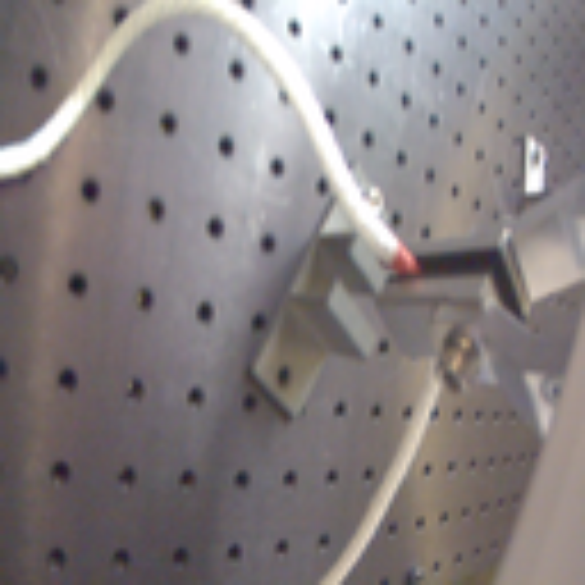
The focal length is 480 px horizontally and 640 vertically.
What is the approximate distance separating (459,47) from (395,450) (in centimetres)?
19.1

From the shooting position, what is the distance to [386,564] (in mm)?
253

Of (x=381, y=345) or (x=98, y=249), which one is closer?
(x=98, y=249)

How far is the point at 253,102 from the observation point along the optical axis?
0.635ft

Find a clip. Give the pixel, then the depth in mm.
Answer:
(322, 322), 199 mm

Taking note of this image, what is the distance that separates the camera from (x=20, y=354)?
0.468 feet

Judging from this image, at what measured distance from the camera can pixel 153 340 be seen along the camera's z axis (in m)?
0.172

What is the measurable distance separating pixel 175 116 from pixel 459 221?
18.1 cm

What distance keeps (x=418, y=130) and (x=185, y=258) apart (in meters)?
0.147

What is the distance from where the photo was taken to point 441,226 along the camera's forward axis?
270 millimetres

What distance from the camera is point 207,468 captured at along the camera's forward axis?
0.187 metres

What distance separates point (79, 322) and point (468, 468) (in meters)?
0.250

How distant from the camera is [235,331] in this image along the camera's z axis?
7.58 inches

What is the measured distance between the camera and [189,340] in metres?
0.181

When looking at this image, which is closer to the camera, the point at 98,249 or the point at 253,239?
the point at 98,249

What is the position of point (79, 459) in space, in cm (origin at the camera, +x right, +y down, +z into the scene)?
(-7.7, 4.4, 15.5)

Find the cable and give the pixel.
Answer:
(276, 70)

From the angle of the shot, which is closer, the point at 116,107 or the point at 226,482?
the point at 116,107

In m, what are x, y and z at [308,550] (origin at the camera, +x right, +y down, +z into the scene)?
(0.006, 0.092, 0.219)
